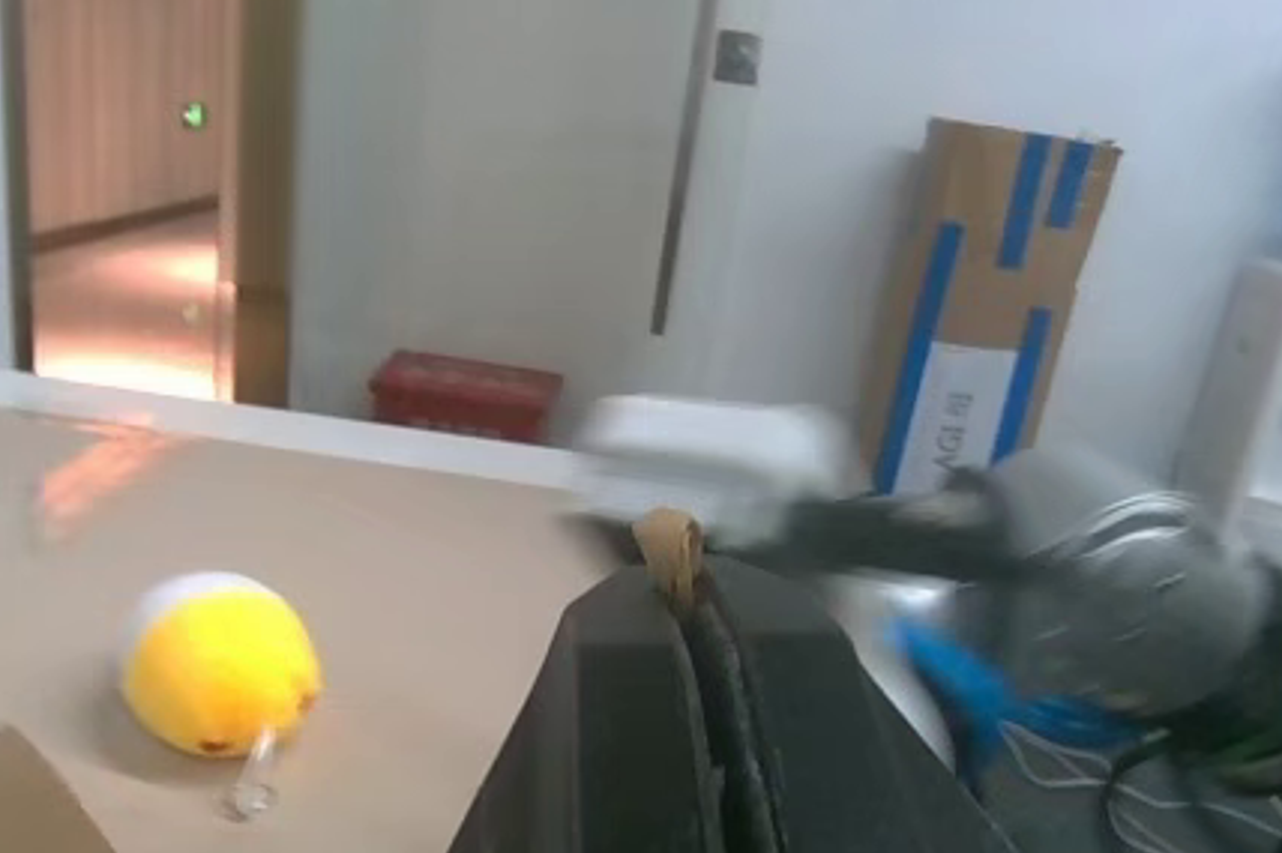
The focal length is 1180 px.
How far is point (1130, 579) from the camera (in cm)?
27.4
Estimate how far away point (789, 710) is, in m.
0.07
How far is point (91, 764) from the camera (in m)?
0.41
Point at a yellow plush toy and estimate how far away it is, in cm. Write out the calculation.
Pixel: (220, 668)
Opposite edges: (144, 598), (293, 736)
Size in the image = √((293 - 144)² + (736 - 598)²) = 203 px
Actual size ≈ 7.5 cm
Distance = focal length × actual size / size in the image = 1180 × 7.5 / 203 = 43.6 cm
